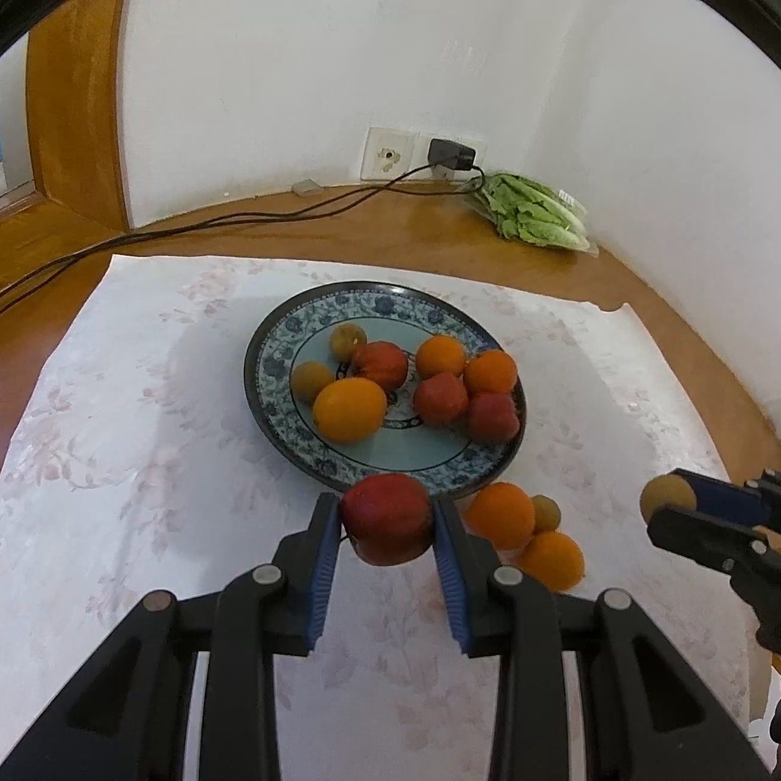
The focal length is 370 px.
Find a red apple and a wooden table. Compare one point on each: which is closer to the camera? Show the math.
Red apple: at (387, 517), depth ≈ 10.9 cm
Wooden table: at (422, 223), depth ≈ 42.6 cm
Comparison: 10.9 < 42.6
Closer to the camera: red apple
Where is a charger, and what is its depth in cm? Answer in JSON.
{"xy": [452, 154], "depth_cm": 45.3}
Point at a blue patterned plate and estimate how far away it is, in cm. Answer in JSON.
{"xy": [278, 343], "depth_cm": 22.5}
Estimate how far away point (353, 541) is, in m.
0.115
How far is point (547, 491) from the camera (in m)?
0.215
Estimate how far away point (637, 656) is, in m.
0.050
